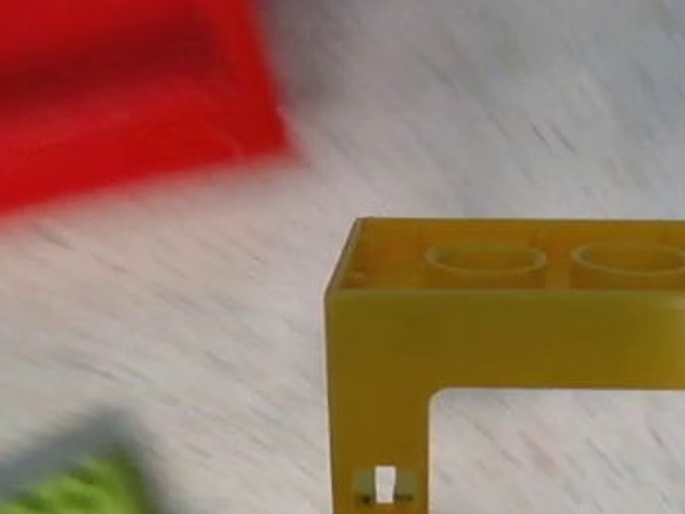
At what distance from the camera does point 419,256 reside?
98mm

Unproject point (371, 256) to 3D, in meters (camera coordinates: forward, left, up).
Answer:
(0.096, -0.004, 0.000)

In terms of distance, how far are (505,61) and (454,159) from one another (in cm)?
3.1

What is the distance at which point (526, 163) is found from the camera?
0.696 ft

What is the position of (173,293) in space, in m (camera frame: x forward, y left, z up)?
(0.220, 0.048, -0.010)

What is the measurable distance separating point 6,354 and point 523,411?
0.15m

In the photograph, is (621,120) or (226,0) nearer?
(226,0)

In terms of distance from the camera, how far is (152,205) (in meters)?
0.22

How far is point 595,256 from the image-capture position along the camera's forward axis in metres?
0.09

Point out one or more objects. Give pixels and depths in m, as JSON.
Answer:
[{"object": "red container", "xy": [2, 26], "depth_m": 0.226}]

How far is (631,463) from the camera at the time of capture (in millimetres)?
206

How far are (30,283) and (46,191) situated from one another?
0.05 meters

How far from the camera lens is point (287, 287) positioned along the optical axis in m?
0.22

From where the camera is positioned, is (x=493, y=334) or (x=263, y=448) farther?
(x=263, y=448)

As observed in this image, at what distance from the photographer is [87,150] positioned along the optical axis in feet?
0.59

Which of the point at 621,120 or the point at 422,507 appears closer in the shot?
the point at 422,507

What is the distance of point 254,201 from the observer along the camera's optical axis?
0.718 feet

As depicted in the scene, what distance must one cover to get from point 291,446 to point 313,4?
124 millimetres
